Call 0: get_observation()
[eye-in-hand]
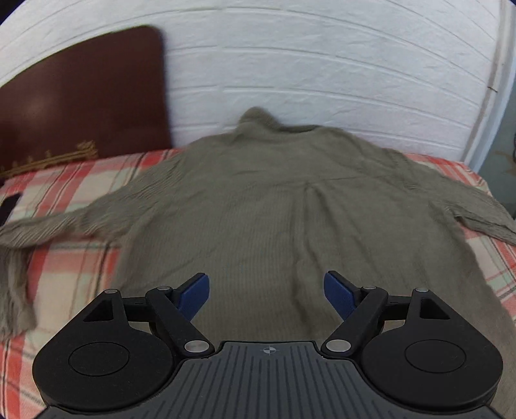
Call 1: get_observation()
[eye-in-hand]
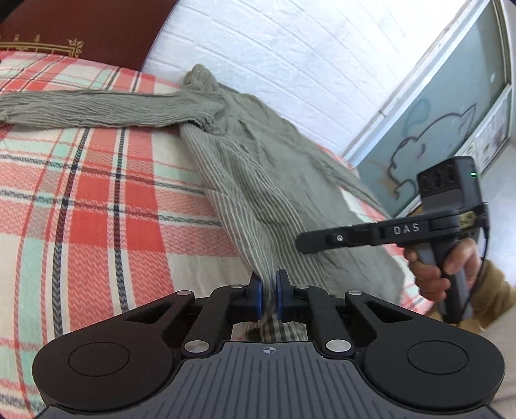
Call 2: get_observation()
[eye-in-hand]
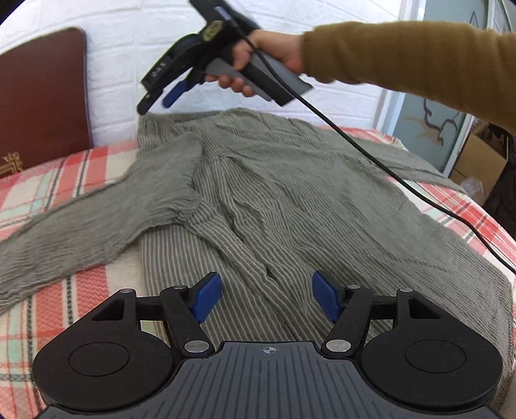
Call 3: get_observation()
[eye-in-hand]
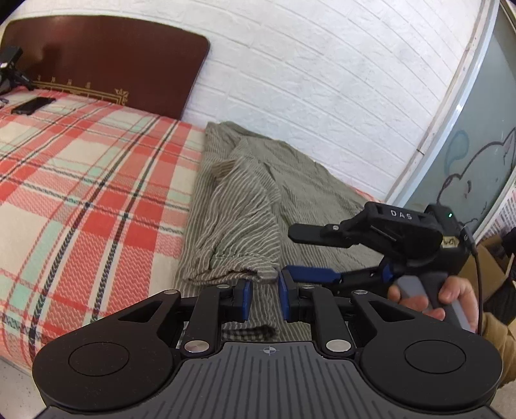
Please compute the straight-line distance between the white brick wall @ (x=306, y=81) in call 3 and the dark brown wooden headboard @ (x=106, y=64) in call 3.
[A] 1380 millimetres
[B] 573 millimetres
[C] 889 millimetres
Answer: B
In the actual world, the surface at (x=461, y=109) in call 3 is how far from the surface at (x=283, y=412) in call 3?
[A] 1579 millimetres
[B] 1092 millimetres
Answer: B
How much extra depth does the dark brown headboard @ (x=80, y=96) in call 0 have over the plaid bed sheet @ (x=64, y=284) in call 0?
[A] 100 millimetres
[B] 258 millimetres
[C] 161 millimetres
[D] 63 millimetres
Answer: A
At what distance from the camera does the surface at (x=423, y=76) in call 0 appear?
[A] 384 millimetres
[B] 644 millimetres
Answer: A
